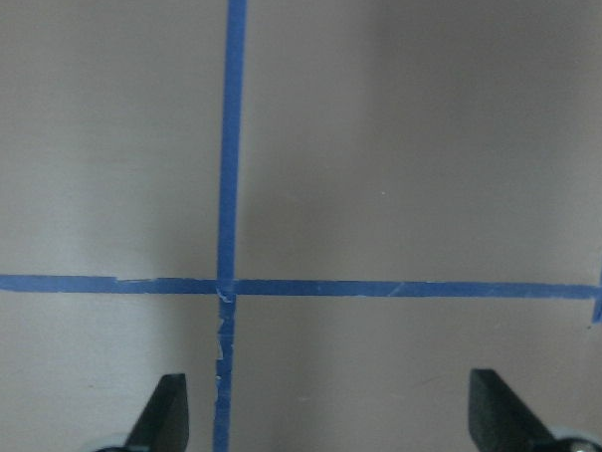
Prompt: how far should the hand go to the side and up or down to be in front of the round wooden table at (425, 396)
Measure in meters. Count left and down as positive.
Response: round wooden table not visible

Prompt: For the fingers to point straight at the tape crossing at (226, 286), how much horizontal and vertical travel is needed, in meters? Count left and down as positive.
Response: 0.051, -0.003

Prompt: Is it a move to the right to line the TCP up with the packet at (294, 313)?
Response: not in frame

